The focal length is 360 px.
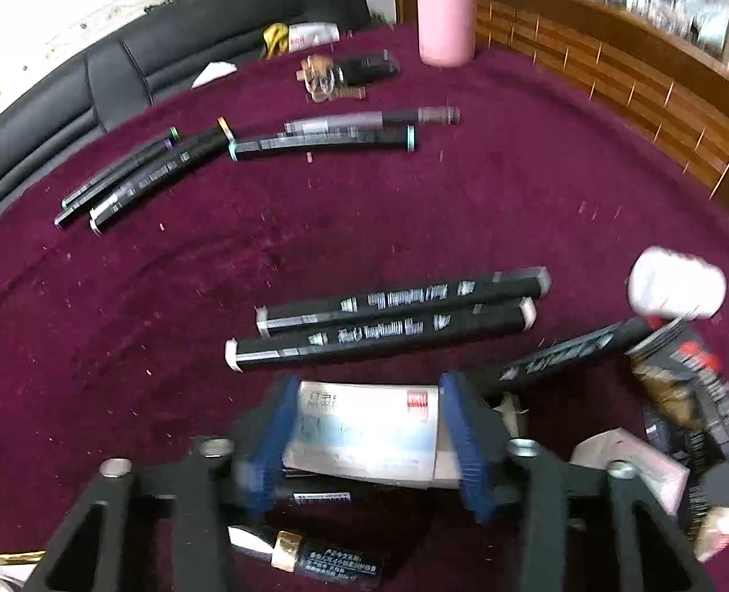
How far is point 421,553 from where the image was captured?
0.365 feet

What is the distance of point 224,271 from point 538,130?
0.269 metres

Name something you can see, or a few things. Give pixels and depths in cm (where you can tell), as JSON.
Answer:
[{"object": "gold band", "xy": [287, 552]}, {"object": "maroon tablecloth", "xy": [365, 213], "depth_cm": 21.1}, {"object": "key fob", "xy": [354, 72], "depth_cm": 29.9}, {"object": "black sofa", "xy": [163, 74], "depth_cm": 84.2}, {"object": "pink bottle", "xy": [445, 11], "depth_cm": 28.1}]

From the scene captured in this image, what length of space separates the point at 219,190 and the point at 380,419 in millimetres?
208

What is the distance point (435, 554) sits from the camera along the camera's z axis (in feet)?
0.361

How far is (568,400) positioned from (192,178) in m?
0.295

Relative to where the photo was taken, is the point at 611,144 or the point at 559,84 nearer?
the point at 611,144

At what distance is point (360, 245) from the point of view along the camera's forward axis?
197mm

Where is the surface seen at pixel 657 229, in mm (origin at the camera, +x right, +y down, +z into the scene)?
(213, -48, 188)

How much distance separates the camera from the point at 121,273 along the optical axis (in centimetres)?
20.3

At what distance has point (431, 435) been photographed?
10.3cm

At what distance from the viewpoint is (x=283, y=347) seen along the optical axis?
15.3cm

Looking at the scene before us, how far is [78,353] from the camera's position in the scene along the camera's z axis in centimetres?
17.1

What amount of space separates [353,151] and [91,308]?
0.726 ft

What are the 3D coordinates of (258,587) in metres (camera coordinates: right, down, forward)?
(-0.044, 0.121, 0.105)

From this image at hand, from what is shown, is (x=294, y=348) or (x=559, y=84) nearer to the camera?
(x=294, y=348)

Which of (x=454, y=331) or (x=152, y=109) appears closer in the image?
(x=454, y=331)

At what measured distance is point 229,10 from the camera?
82.5cm
